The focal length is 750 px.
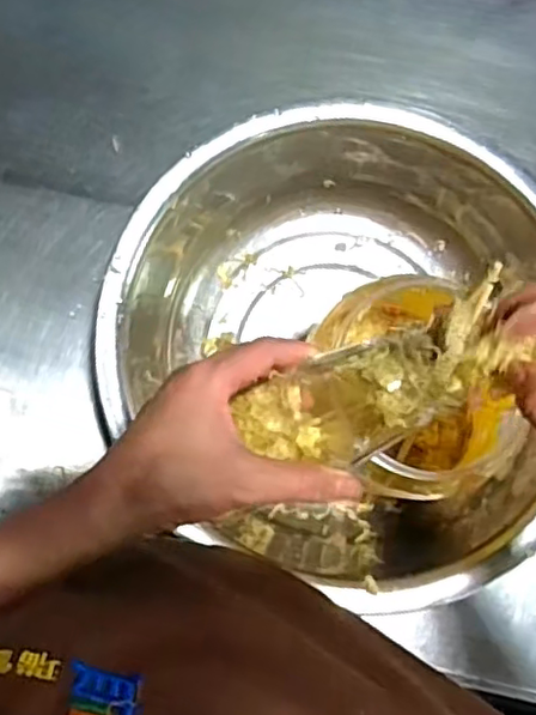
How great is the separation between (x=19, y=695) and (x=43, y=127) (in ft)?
2.013

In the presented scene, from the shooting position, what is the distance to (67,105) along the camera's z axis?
28.25 inches

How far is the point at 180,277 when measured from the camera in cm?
64.4

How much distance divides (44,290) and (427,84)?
1.407 ft

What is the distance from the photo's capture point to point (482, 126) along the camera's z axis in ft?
2.413

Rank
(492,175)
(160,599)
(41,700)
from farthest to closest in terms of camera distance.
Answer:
1. (492,175)
2. (160,599)
3. (41,700)

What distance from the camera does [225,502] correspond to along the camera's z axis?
355 mm

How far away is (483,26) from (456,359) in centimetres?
53.3

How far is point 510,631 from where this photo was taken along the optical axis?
68.4 cm

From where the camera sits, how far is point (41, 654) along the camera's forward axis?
0.230 metres

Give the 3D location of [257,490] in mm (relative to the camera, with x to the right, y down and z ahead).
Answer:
(-5, 62, 360)

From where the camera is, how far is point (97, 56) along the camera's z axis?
0.729 meters

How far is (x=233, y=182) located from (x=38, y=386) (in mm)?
259

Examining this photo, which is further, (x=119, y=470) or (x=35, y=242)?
(x=35, y=242)

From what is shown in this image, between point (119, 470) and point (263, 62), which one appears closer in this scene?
point (119, 470)

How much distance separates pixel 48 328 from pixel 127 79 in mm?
262

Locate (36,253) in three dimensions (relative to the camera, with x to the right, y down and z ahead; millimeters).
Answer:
(-223, -100, 701)

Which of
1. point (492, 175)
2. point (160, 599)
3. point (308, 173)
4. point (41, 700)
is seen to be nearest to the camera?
point (41, 700)

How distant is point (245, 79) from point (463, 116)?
21.9cm

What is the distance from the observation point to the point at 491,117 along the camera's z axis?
73.6 centimetres

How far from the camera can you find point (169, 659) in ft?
0.823

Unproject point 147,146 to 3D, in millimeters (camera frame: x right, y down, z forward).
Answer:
(-118, -206, 711)

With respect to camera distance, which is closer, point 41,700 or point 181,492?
point 41,700
